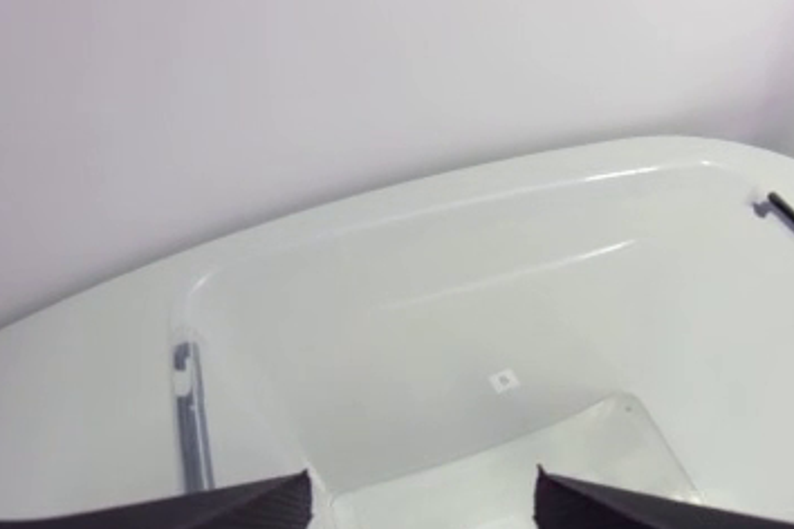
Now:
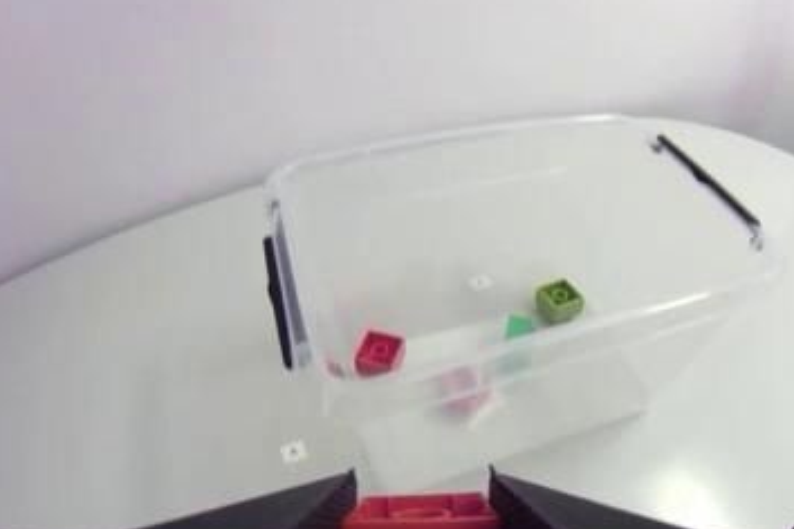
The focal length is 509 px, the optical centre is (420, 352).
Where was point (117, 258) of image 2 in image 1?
[49, 341]
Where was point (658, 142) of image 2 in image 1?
[766, 201]
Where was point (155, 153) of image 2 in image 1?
[84, 208]
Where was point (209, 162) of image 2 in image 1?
[151, 215]
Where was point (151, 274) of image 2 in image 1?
[84, 366]
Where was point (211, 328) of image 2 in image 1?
[154, 451]
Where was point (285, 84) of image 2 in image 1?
[239, 111]
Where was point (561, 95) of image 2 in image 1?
[581, 112]
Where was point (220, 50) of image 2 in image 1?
[152, 73]
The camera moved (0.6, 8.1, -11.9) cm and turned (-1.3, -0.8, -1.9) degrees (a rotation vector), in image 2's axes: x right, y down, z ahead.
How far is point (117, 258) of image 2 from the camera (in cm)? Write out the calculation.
Match in image 1: (49, 341)
Lens distortion: too large to triangulate
Estimated depth ≈ 52.4 cm
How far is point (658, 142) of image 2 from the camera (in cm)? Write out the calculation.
Match in image 1: (766, 201)
Lens distortion: too large to triangulate
Estimated depth ≈ 31.8 cm
